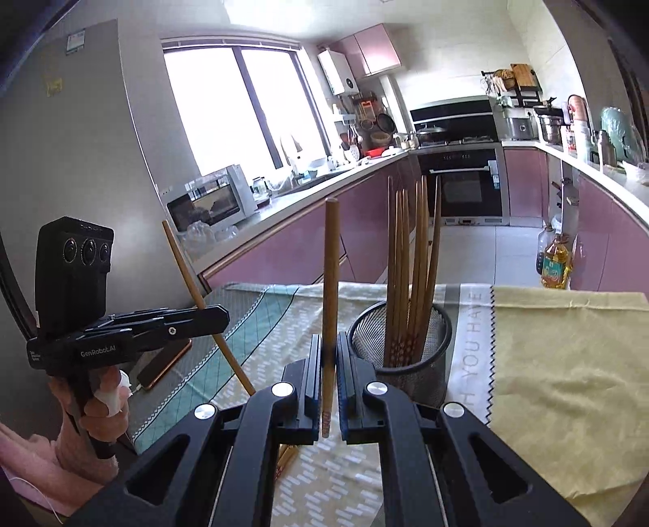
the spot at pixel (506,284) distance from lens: 1.28 meters
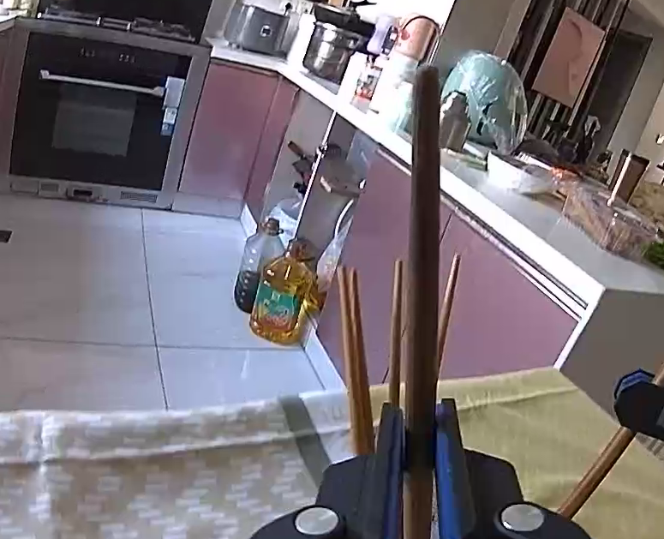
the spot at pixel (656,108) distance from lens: 3.93 meters
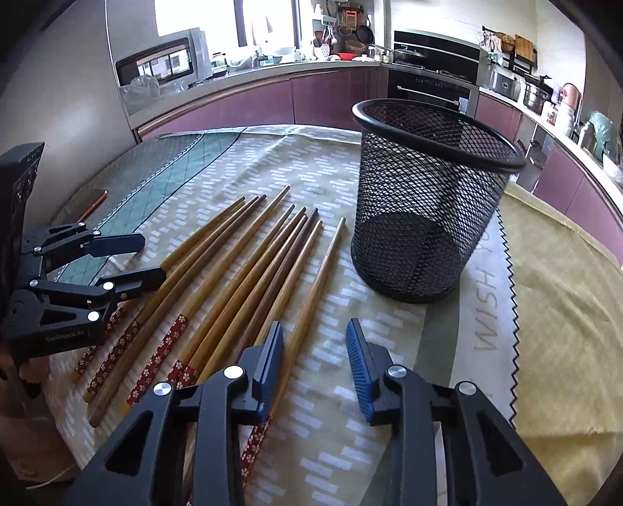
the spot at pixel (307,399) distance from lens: 0.11 meters
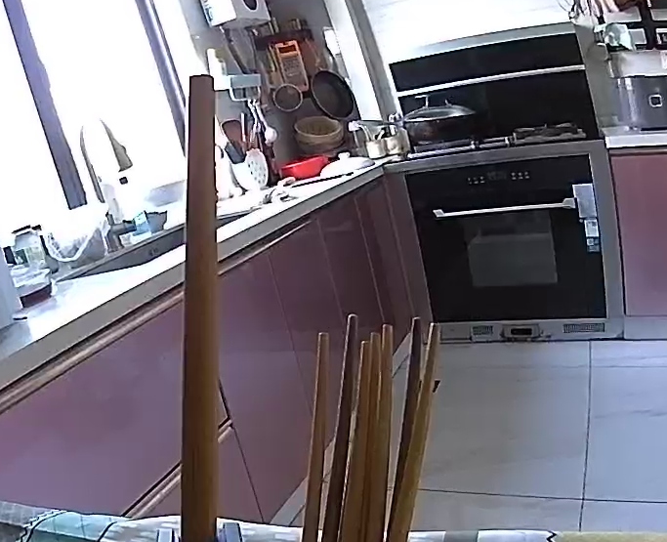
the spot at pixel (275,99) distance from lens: 2.74 meters
